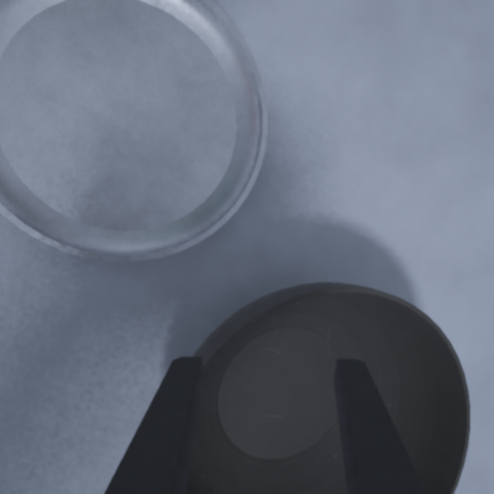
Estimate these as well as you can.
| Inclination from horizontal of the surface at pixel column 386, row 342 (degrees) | 56 |
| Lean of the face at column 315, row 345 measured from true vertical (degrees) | 90 |
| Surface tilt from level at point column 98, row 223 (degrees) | 2 |
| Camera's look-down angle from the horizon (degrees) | 74 |
